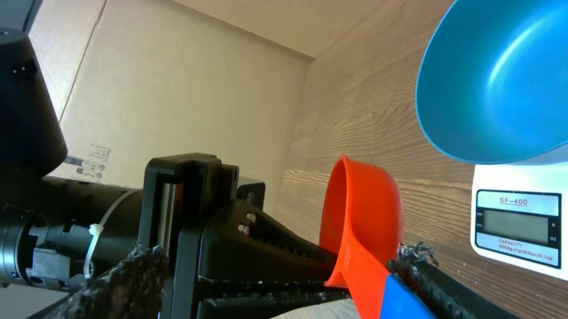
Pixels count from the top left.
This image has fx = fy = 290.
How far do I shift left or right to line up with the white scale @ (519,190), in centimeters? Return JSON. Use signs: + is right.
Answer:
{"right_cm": 20.3}
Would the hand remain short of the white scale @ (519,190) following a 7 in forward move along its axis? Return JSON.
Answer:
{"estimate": false}
